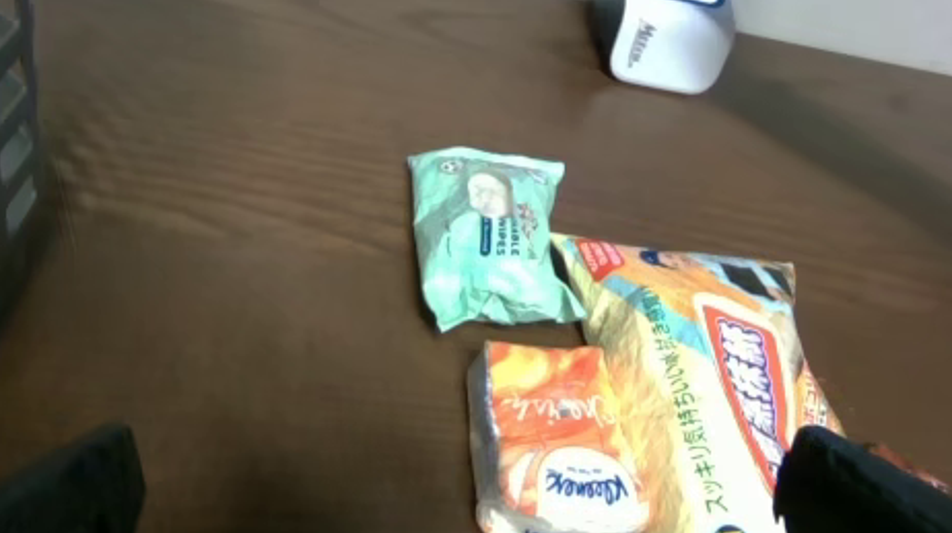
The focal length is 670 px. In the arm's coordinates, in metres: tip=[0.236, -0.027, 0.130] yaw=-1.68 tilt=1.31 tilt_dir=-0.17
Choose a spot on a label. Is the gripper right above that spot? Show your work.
Label: at (600, 254)
Going straight down, the gripper lands: below the image
Error right in the image: about 0.098 m
Error up in the image: about 0.179 m
Image right, in the arm's axes = (cos(yaw), sin(yaw)) = (cos(-1.68), sin(-1.68)) = (-0.109, -0.994)
Image up, in the arm's axes = (-sin(yaw), cos(yaw)) = (0.994, -0.109)
Move = error right * image right + error up * image up = 0.098 * (-0.109, -0.994) + 0.179 * (0.994, -0.109) = (0.167, -0.117) m
Goal = tip + move = (0.236, -0.027) + (0.167, -0.117) = (0.403, -0.144) m
Distance to move = sqrt(0.167^2 + (-0.117)^2) = 0.204 m
Lined up (within 0.02 m)? 0.204 >= 0.02, so no
